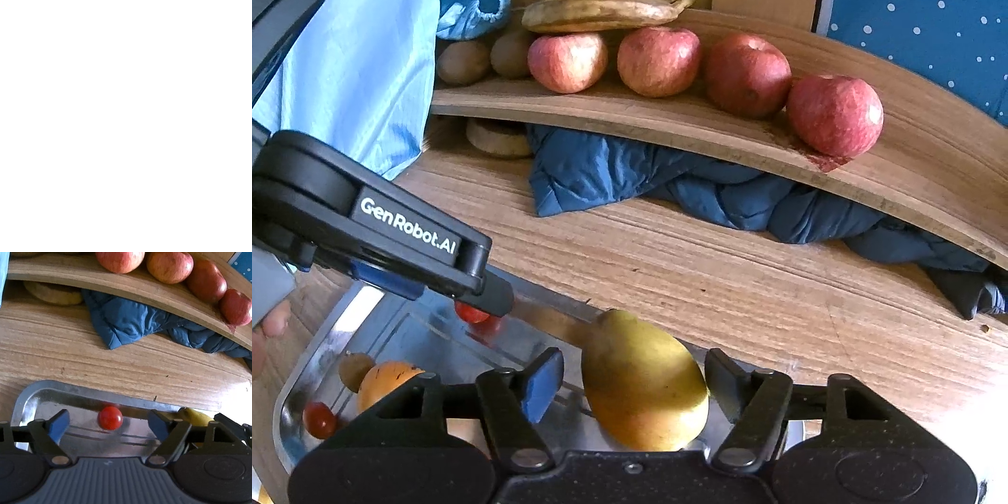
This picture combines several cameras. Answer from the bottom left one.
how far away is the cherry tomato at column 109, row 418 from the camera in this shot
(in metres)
The depth is 0.169 metres.
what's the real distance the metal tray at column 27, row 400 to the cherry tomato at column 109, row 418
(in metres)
They're about 0.090 metres apart.
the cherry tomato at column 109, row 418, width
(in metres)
Around 0.027 metres, I'd say.
